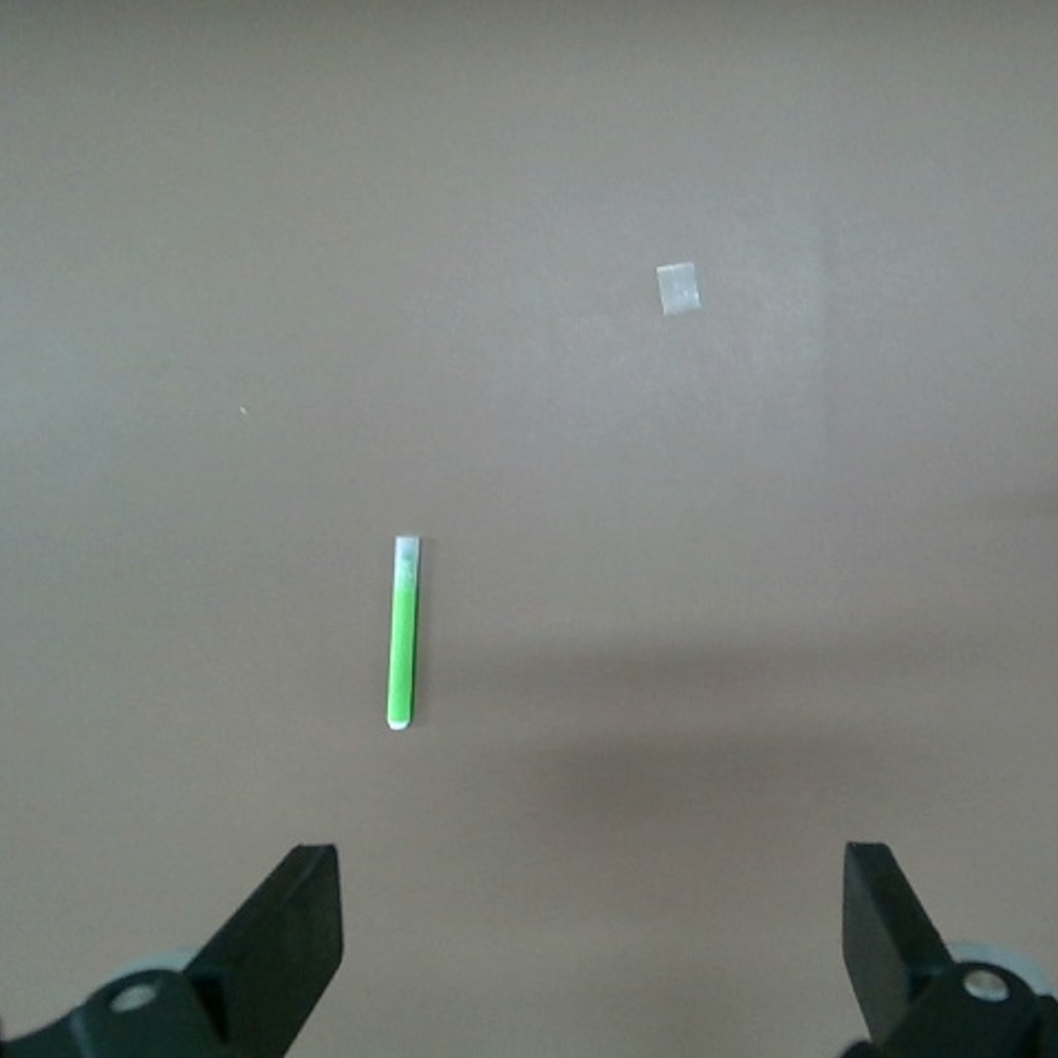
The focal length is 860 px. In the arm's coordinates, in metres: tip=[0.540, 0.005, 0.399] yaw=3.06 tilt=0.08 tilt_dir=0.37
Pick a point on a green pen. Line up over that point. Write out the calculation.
Green pen: at (400, 633)
Going straight down, the gripper lands at: (677, 556)
Offset right in the image: about -0.189 m
Offset up in the image: about -0.050 m
Image right, in the arm's axes = (cos(yaw), sin(yaw)) = (cos(3.06), sin(3.06)) = (-0.997, 0.082)
Image up, in the arm's axes = (-sin(yaw), cos(yaw)) = (-0.082, -0.997)
Move = offset right * image right + offset up * image up = -0.189 * (-0.997, 0.082) + (-0.050) * (-0.082, -0.997) = (0.193, 0.034) m
Goal = tip + move = (0.540, 0.005) + (0.193, 0.034) = (0.733, 0.039) m
Distance to move = sqrt(0.193^2 + 0.034^2) = 0.196 m
Lined up before moving (within 0.02 m)? 0.196 >= 0.02, so no
